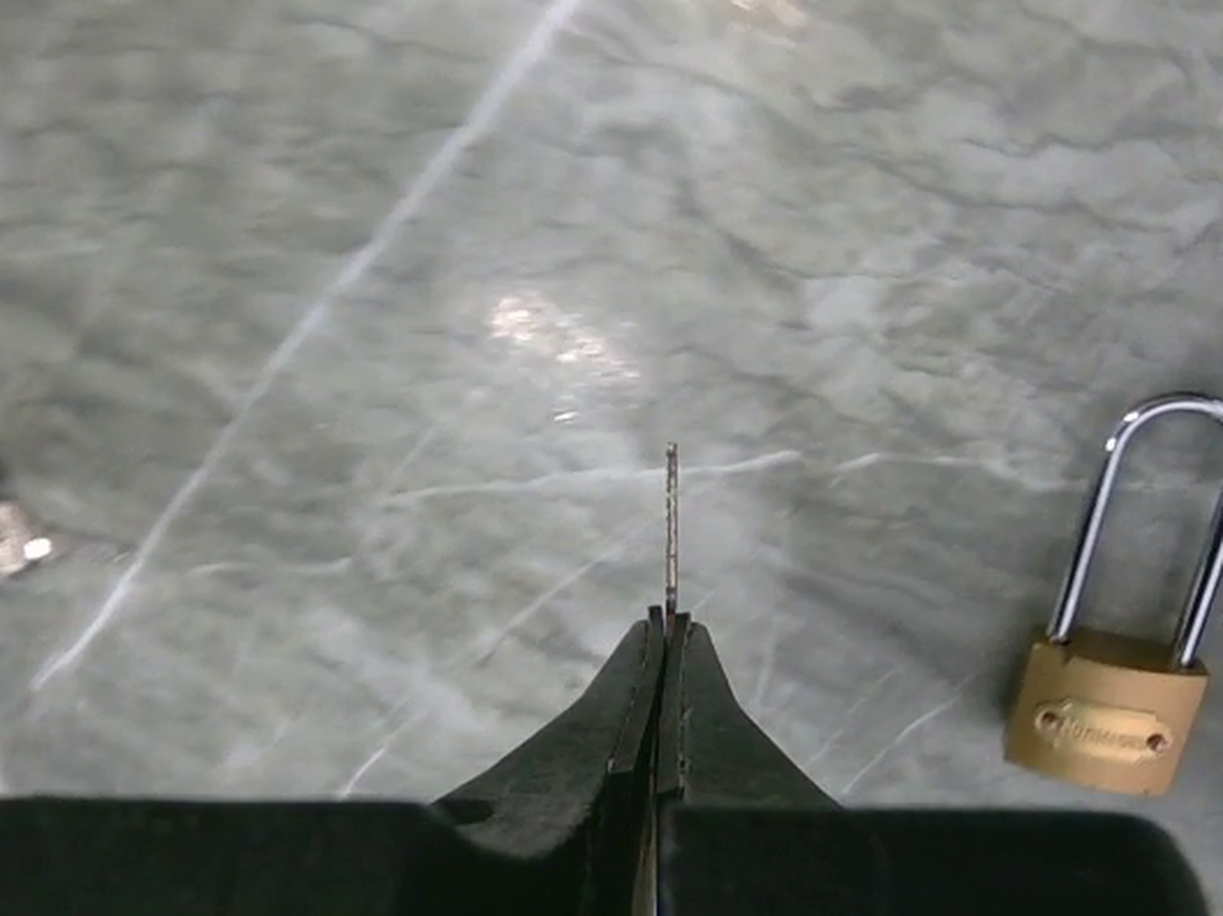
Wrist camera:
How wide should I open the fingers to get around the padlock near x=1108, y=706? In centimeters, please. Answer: 2.5
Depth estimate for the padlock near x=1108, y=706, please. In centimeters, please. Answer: 16.0
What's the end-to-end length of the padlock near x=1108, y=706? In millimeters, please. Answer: 71
